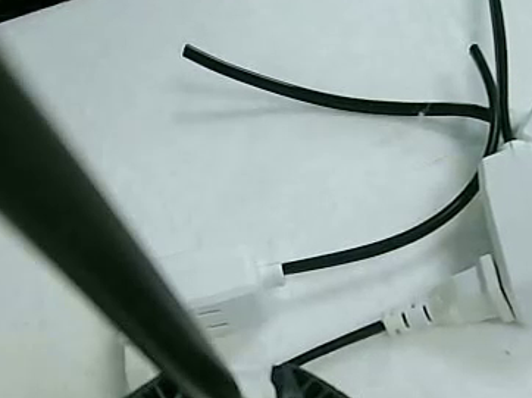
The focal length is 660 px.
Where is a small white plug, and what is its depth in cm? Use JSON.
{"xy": [221, 284], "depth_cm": 21.3}
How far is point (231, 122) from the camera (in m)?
0.276
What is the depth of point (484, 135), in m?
0.245
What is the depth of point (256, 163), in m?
0.263
